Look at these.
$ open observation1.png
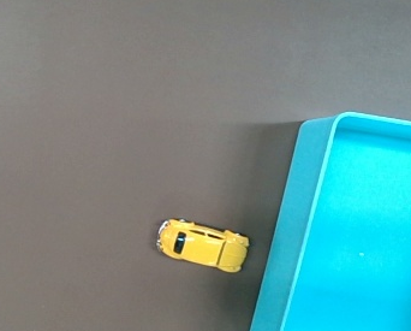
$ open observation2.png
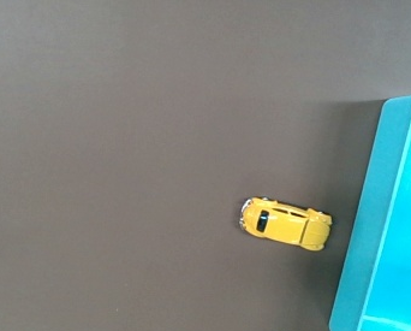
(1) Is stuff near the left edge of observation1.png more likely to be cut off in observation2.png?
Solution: no
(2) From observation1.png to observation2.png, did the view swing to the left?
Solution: yes
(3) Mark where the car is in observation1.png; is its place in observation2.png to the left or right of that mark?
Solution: right
